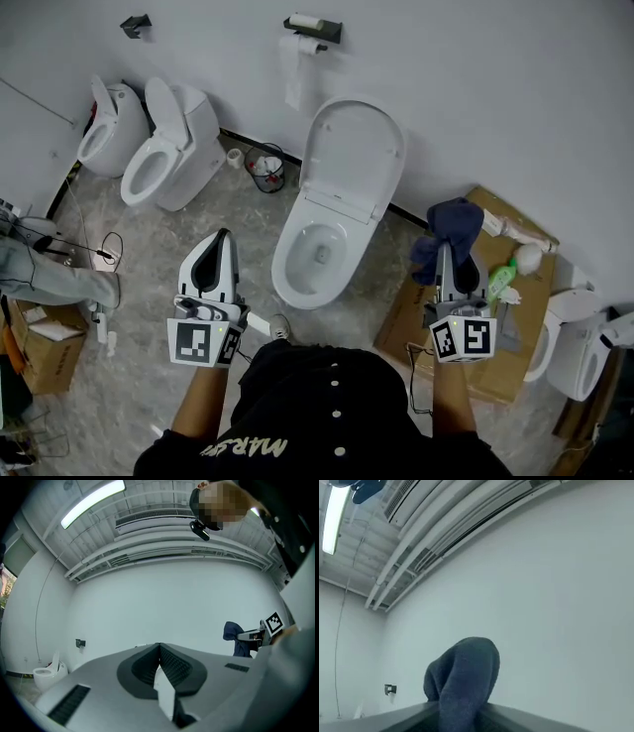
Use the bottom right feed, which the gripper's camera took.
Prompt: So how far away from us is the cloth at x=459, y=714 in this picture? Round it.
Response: 7 centimeters

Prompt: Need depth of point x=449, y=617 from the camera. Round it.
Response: 109 centimeters

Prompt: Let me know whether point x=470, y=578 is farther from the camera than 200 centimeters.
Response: no

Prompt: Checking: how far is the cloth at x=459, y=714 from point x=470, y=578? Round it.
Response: 111 centimeters

